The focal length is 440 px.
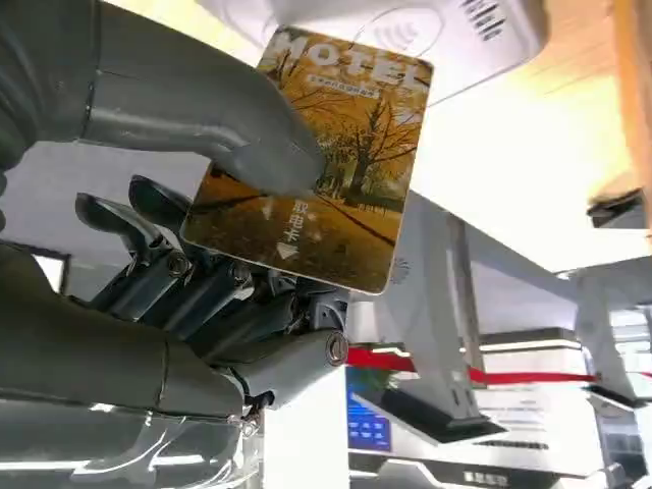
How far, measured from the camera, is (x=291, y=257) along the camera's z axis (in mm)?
123

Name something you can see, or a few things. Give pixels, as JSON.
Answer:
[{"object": "card", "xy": [367, 188]}]

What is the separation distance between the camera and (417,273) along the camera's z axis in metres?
1.47

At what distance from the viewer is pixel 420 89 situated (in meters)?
0.14

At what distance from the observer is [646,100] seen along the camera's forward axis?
0.12m
